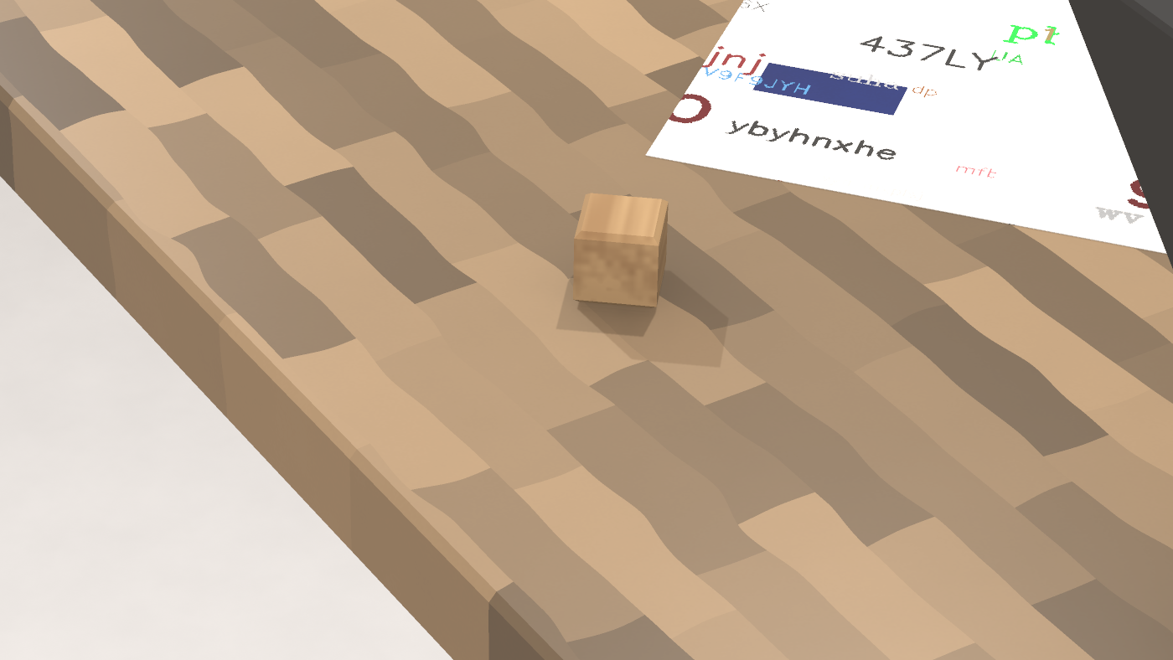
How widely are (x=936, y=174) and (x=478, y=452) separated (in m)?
0.166

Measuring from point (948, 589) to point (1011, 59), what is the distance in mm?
232

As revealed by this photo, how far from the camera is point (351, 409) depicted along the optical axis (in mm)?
739

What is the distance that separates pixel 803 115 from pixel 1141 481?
0.171m

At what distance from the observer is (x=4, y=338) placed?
2.307m

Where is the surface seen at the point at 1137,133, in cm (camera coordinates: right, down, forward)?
(9.8, -3.5, 57.9)

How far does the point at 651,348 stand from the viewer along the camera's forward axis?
76.2cm

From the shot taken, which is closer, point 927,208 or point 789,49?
point 927,208

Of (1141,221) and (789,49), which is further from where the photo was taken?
(789,49)

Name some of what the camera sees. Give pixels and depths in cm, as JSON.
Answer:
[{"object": "block", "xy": [620, 250], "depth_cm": 76.6}]

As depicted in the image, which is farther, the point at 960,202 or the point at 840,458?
the point at 960,202

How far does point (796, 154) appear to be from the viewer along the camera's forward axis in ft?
2.742

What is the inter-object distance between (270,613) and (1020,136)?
1.273 meters

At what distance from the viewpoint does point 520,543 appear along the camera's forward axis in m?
0.699

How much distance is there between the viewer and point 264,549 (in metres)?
2.112

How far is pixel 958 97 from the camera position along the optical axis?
2.826ft

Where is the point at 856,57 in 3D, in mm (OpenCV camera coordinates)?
(73, -73, 879)

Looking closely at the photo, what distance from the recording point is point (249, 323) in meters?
0.767
